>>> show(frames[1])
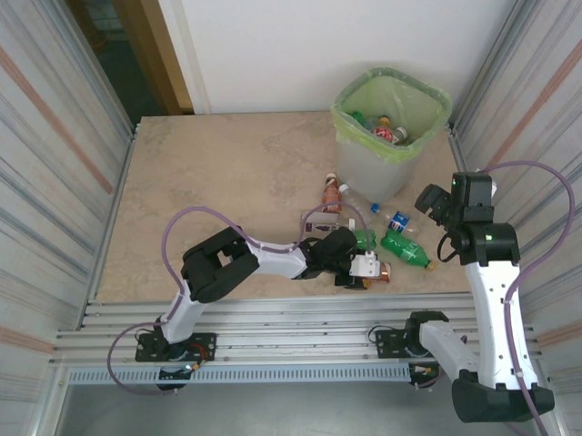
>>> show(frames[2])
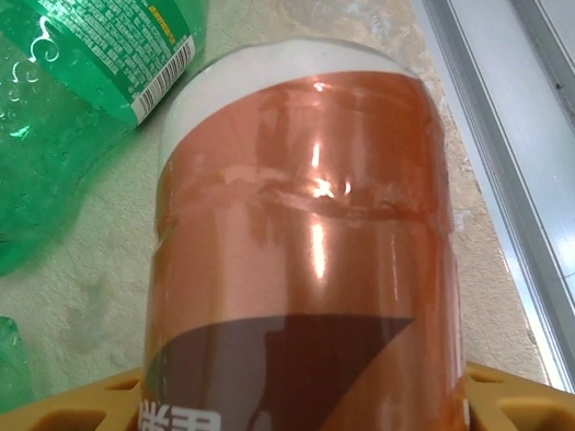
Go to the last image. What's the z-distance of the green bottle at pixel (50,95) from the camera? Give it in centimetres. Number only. 11.5
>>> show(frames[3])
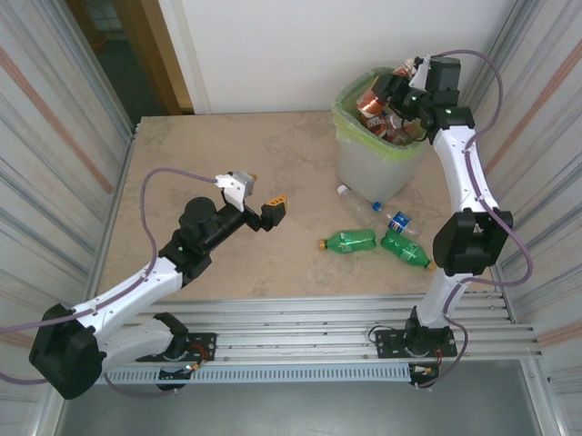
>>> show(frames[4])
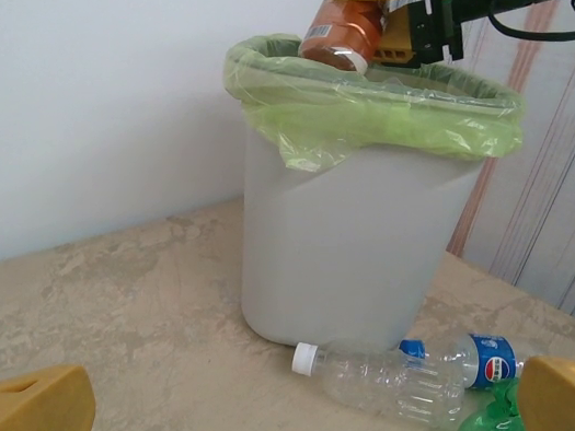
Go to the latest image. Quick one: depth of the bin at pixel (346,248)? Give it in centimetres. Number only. 38.9
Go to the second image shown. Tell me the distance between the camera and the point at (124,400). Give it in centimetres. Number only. 7.2
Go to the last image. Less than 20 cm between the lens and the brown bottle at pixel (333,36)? nope
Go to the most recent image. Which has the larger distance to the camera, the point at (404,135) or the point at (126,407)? point at (126,407)
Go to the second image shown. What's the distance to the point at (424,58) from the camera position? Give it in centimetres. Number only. 14.0
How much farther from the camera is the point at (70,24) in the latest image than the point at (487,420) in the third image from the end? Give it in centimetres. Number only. 45.9
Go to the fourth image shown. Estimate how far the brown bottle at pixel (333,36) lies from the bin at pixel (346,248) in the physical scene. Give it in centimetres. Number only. 18.1
